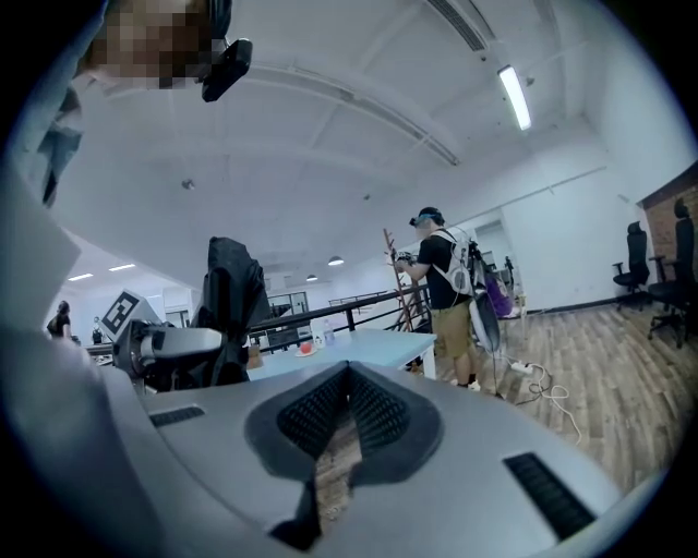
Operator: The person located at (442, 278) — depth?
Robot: Around 105.9 cm
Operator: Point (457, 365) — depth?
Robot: Around 108.0 cm
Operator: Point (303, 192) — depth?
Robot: Around 352.2 cm
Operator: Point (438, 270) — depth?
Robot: Around 106.0 cm
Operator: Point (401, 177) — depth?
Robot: Around 355.9 cm
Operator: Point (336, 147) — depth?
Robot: Around 248.0 cm
